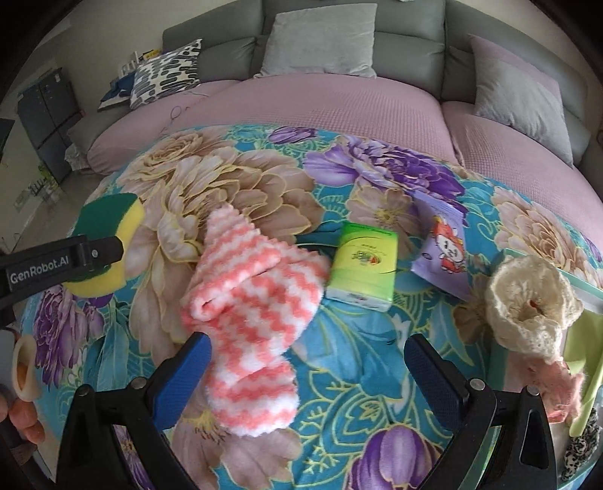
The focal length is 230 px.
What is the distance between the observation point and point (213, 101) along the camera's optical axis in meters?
0.492

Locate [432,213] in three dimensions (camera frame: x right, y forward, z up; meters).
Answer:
(0.109, 0.175, 0.045)

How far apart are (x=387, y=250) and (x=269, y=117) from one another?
0.365 meters

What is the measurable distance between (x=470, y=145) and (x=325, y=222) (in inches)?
15.62

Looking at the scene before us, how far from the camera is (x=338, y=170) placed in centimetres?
25.3

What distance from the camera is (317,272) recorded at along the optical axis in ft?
0.552

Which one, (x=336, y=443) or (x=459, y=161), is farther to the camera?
(x=459, y=161)

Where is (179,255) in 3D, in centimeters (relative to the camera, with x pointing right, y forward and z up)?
(-12.5, 20.7, 1.1)

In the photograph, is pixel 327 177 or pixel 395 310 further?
pixel 327 177

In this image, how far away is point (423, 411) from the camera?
12.3 centimetres

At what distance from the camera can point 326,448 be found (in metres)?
0.118

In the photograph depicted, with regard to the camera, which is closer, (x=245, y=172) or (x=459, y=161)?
(x=245, y=172)

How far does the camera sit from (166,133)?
0.459 meters

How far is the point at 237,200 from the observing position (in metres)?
0.238

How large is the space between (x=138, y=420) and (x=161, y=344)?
0.460 ft

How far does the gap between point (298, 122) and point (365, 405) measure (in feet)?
1.339

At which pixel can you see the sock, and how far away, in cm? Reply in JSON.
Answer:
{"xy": [249, 320], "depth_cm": 14.4}

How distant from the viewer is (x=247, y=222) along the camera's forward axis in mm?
206
